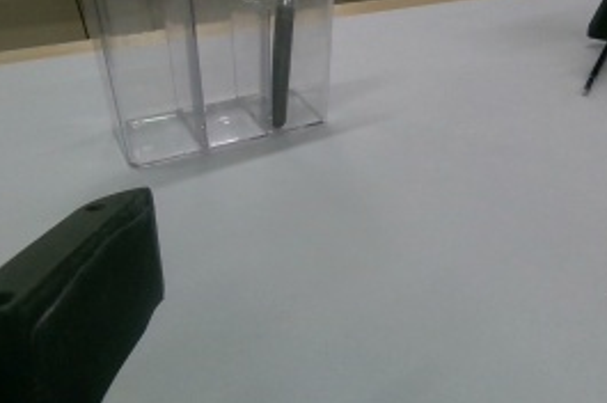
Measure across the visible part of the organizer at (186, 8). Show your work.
True size ≈ 12.7 cm
Edge pixels: (100, 63), (332, 16)
Size in pixels = √((332 - 100)² + (63 - 16)²) = 237 px
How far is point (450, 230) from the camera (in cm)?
24.8
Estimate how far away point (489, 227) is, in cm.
25.0
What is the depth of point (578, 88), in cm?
39.9
